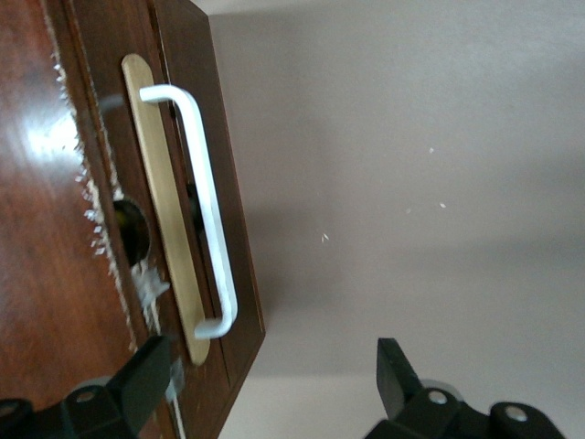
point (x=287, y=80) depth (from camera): 34.5 cm
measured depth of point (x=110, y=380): 11.6 cm
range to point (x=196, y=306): 24.7 cm
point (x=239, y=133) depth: 36.6 cm
